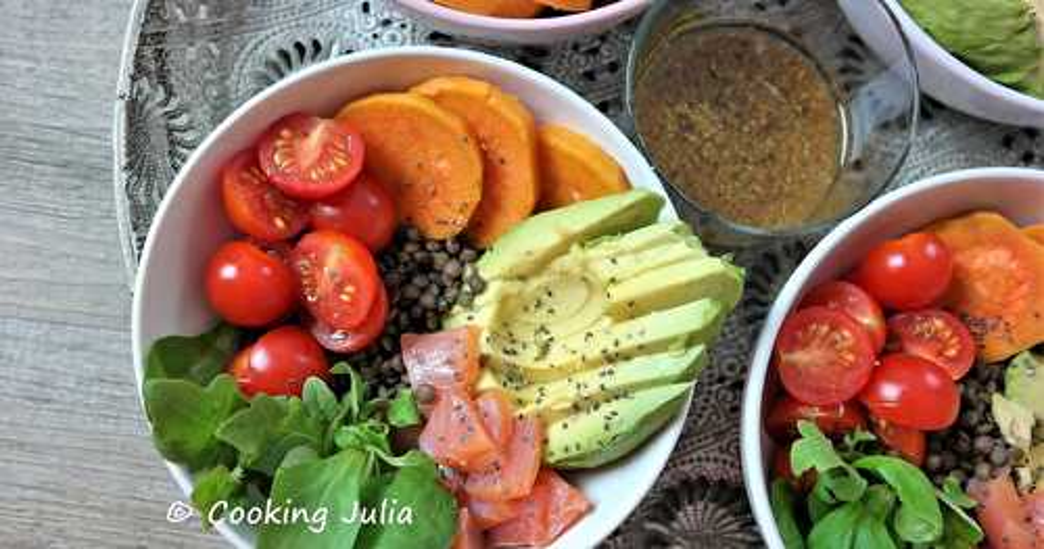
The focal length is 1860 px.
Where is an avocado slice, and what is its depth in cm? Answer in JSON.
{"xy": [566, 232], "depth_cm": 55.0}
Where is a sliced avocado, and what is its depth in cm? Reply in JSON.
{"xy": [612, 343], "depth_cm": 54.1}
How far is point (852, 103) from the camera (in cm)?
61.1
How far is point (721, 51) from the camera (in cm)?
61.2
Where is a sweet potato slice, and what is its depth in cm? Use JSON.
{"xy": [497, 151], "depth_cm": 57.0}
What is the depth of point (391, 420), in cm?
54.0
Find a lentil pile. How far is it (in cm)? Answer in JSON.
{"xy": [416, 297], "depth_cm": 56.6}
